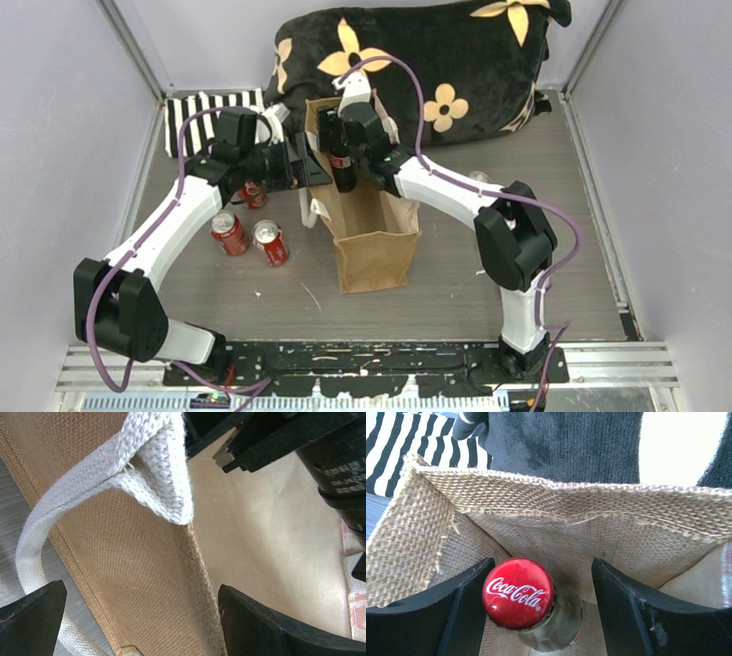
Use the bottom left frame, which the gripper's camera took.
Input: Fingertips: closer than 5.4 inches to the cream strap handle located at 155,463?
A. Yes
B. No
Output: A
